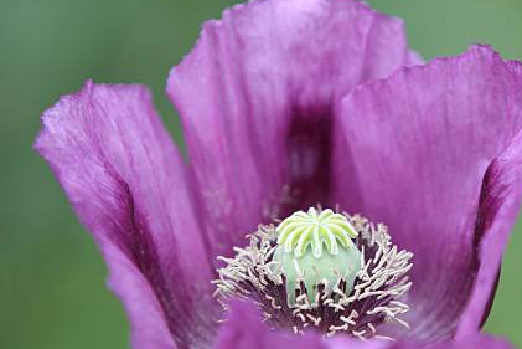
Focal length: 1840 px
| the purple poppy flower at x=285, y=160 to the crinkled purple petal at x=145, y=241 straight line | 0.048 m |
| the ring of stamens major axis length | 0.036 m |
